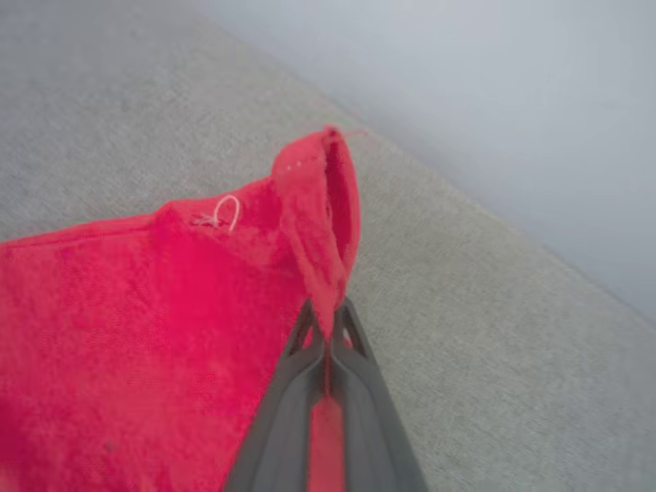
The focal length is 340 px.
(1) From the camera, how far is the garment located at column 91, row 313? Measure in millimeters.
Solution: 172 millimeters
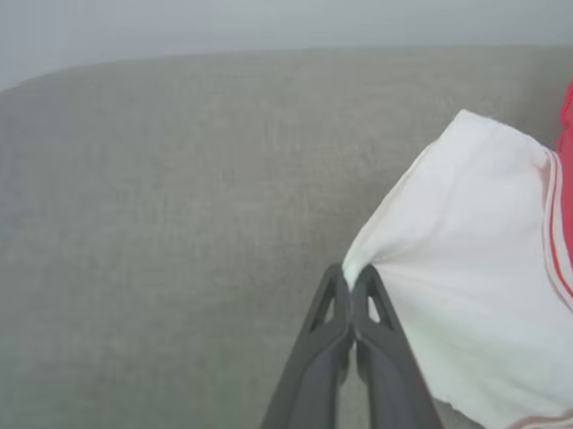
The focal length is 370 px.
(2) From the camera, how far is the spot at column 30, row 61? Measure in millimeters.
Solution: 501 millimeters
